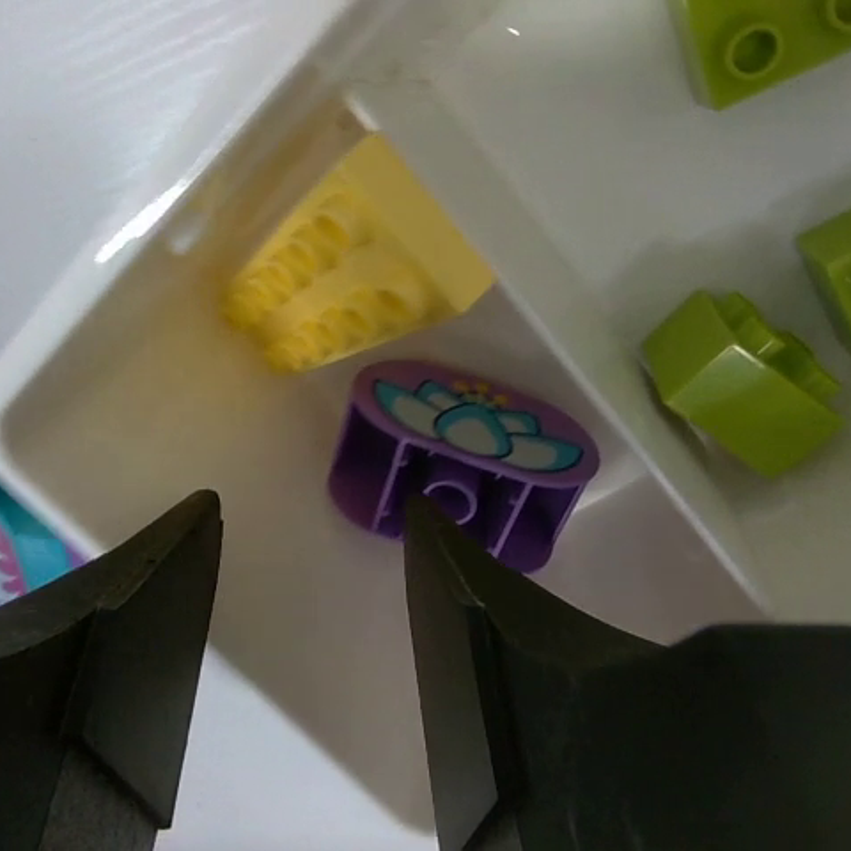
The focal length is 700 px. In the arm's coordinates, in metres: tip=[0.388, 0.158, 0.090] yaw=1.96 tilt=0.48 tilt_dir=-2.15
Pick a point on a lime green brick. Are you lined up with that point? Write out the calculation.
Lime green brick: at (740, 380)
Spot straight below the gripper: (347, 444)
Offset right in the image ≈ 0.082 m
Offset up in the image ≈ 0.029 m
Image right, in the arm's axes = (cos(yaw), sin(yaw)) = (cos(1.96), sin(1.96)) = (-0.379, 0.925)
Image up, in the arm's axes = (-sin(yaw), cos(yaw)) = (-0.925, -0.379)
Move = offset right × image right + offset up × image up = 0.082 × (-0.379, 0.925) + 0.029 × (-0.925, -0.379) = (-0.058, 0.065) m
New position = tip + move = (0.388, 0.158) + (-0.058, 0.065) = (0.330, 0.223) m
Distance to move = √((-0.058)² + 0.065²) = 0.087 m
Lined up (within 0.02 m)? 0.087 ≥ 0.02, so no
